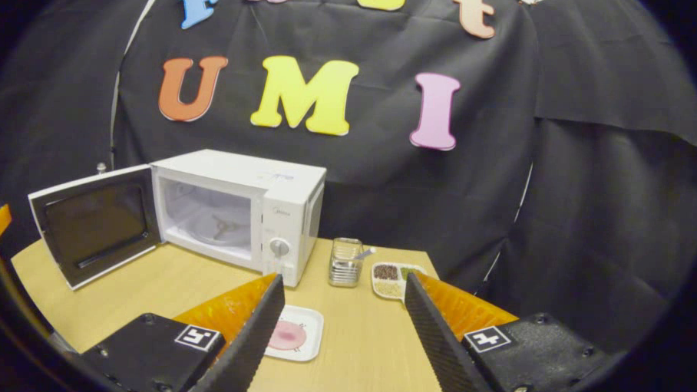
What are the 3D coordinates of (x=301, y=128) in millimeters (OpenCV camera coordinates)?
(-164, -267, 822)

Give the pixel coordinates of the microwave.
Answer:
[244,210]

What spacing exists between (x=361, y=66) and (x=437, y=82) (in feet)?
0.919

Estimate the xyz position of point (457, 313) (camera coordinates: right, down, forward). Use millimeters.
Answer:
(53, 64, 97)

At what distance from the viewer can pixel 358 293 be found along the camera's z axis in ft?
1.844

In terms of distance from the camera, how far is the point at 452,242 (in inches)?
37.80

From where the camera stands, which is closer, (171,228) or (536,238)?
(171,228)

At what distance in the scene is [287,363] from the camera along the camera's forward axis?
32.1cm

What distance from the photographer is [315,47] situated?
2.370 feet

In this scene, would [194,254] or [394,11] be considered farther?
[394,11]

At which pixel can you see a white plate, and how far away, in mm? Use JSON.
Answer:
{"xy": [298, 352], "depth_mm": 347}

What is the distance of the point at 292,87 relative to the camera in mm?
772

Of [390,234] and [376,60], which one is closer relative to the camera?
[376,60]

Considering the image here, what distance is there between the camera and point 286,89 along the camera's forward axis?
77.2cm

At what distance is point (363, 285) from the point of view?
59.8 centimetres

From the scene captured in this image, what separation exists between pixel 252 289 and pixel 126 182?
1.693 feet

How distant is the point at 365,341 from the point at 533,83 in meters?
1.182

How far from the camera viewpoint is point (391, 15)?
2.210ft

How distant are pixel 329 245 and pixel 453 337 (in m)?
0.725
